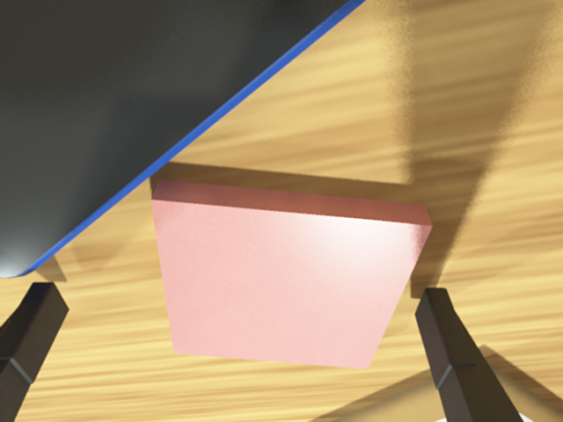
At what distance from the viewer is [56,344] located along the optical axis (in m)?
0.133

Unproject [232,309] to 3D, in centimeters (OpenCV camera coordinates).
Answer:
(-1.3, 2.6, 10.5)

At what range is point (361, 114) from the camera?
7.7cm

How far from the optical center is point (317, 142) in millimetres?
81

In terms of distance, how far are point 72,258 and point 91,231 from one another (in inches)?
0.50

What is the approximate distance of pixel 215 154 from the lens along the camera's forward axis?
84mm

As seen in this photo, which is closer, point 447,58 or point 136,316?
point 447,58

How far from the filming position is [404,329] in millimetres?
121

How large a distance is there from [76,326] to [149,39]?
0.101 m

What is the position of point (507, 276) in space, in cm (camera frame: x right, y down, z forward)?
(5.9, 1.7, 10.5)

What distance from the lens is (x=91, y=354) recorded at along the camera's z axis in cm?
13.7

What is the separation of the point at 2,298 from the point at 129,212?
5.8cm

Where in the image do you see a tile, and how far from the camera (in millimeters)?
[282, 271], 95 millimeters

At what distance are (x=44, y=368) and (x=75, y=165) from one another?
0.345 feet

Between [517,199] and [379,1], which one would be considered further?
[517,199]

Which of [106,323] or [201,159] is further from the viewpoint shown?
[106,323]

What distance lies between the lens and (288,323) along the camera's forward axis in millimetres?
109

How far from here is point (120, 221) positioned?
0.317 ft
